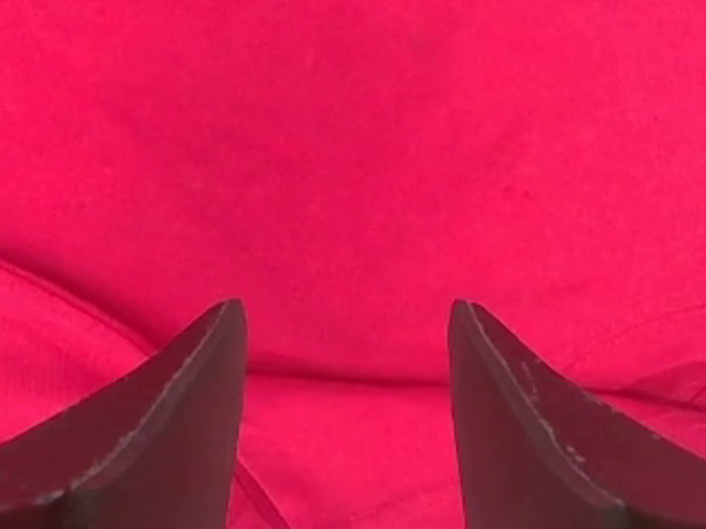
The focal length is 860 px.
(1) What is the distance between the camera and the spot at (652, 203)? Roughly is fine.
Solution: around 0.32 m
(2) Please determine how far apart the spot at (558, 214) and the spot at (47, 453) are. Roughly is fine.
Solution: around 0.26 m
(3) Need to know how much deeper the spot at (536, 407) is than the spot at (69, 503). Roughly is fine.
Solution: around 0.03 m
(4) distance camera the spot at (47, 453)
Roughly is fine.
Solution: around 0.08 m
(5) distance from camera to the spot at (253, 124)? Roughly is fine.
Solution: around 0.31 m
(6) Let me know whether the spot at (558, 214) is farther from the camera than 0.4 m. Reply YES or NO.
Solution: NO
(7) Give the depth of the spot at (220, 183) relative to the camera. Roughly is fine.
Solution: around 0.32 m
